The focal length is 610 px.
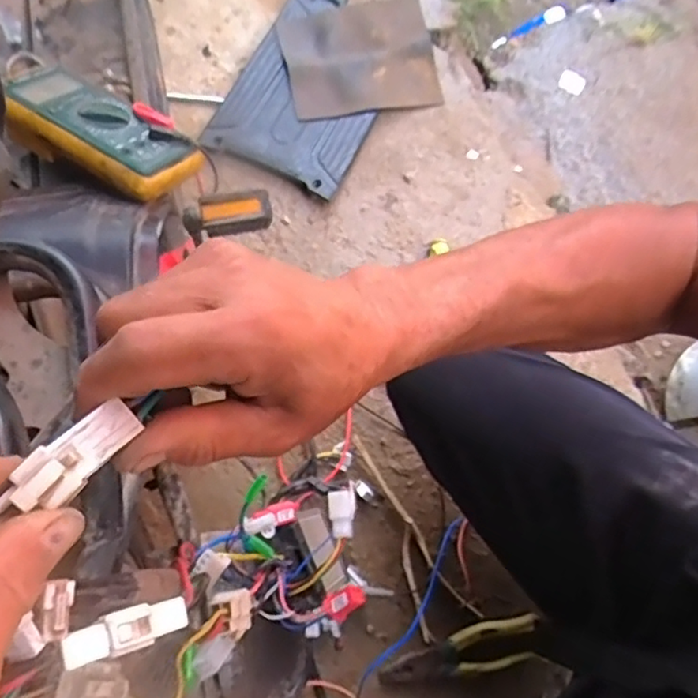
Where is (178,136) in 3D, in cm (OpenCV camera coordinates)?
(-15.8, -19.7, 55.5)

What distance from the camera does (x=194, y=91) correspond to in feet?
3.144

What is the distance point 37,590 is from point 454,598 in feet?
2.174

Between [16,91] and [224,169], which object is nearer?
[16,91]

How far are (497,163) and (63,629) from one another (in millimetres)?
901

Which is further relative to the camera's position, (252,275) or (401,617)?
(401,617)

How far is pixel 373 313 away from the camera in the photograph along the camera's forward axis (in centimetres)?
27.7

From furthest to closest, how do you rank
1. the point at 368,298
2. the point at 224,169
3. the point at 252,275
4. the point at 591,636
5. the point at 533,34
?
the point at 533,34
the point at 224,169
the point at 591,636
the point at 368,298
the point at 252,275

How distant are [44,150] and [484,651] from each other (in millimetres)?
724

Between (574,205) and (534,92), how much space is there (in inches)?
10.65

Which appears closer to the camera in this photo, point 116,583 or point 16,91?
point 116,583

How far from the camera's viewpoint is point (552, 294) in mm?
323

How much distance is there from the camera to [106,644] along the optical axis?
203mm

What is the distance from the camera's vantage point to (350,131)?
3.093 feet

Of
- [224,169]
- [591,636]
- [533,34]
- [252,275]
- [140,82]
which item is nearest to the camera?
[252,275]

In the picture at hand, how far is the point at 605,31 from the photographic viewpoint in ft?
4.145

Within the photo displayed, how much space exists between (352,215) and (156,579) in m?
0.726

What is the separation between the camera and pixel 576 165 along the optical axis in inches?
46.86

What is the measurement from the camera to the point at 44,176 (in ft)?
1.969

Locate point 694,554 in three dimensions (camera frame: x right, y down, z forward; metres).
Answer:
(0.262, 0.156, 0.470)

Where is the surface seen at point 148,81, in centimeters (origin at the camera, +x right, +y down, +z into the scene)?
(-21.8, -29.1, 65.0)

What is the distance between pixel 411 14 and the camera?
1.000 meters

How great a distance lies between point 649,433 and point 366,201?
0.535 m
